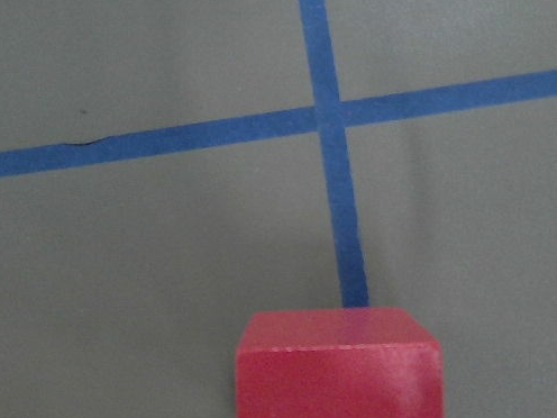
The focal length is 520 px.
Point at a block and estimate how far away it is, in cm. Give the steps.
Pixel: (329, 374)
Edges: (236, 374), (441, 374)
Span in the image = 441 − 236 = 205 px
Real span ≈ 5.2 cm
Depth = focal length × real span ÷ span in the image = 520 × 5.2 ÷ 205 = 13.2 cm
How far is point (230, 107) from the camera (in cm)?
20.1
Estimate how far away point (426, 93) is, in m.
0.196
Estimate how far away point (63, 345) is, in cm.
19.8
